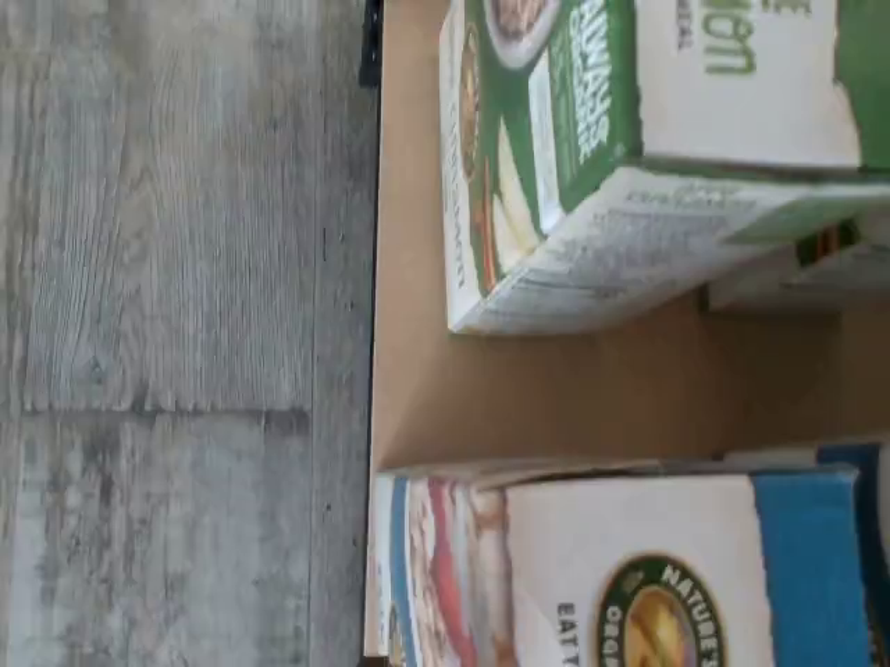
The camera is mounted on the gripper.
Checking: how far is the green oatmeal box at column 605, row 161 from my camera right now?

~151mm.

